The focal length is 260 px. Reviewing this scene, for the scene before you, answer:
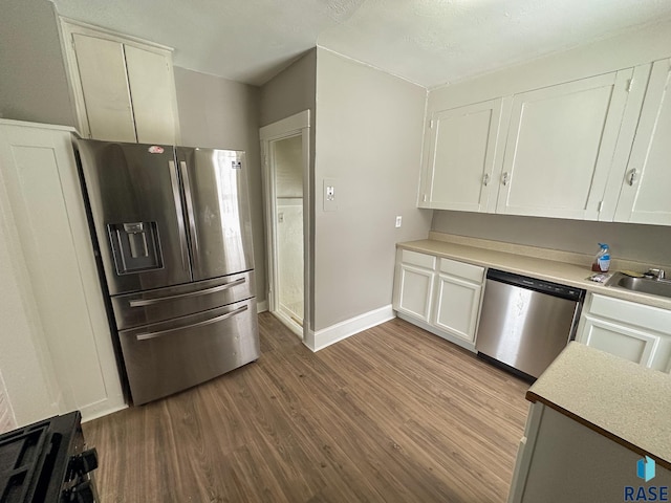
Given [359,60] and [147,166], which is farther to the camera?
[359,60]

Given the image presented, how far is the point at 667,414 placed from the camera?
2.47 feet

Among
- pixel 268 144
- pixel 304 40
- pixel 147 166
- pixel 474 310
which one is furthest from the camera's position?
pixel 268 144

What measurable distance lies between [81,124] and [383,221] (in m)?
2.49

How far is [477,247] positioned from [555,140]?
44.5 inches

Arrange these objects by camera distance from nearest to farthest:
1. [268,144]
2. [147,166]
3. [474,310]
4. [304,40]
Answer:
[147,166] → [304,40] → [474,310] → [268,144]

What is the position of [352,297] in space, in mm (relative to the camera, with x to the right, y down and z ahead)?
(175, 462, 2656)

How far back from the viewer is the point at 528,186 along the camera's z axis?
7.20ft

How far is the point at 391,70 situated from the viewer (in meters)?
2.37

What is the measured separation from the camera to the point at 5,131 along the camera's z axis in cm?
129

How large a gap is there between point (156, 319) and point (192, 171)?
101 centimetres

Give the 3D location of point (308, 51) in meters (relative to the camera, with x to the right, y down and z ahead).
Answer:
(-0.21, -1.55, 2.04)

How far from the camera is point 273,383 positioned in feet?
6.77

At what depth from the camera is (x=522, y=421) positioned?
1.74 meters

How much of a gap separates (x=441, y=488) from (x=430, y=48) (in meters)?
2.82

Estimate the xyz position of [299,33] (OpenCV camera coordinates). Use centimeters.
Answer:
(-25, -149, 179)

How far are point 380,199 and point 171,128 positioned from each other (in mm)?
1931

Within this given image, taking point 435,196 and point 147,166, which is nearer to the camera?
point 147,166

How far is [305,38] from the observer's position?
1852 mm

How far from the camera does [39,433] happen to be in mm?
664

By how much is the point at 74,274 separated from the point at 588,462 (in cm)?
242

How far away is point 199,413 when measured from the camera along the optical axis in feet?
5.83

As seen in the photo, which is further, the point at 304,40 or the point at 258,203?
the point at 258,203
